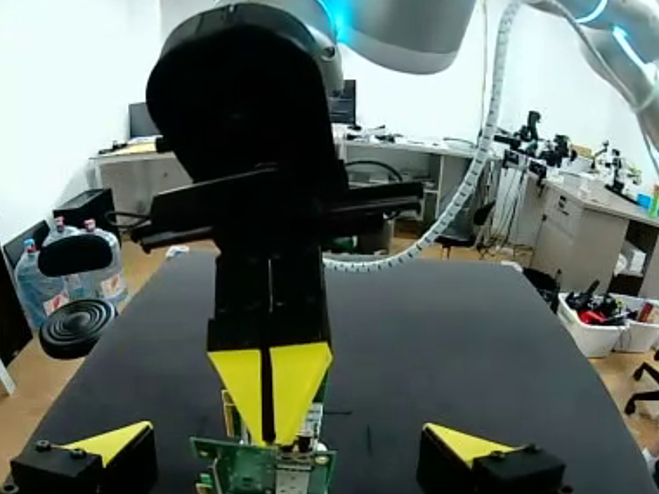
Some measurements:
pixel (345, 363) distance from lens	16.2 inches
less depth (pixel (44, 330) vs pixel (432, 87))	pixel (44, 330)
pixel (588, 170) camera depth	77.7 inches
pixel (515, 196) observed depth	97.4 inches
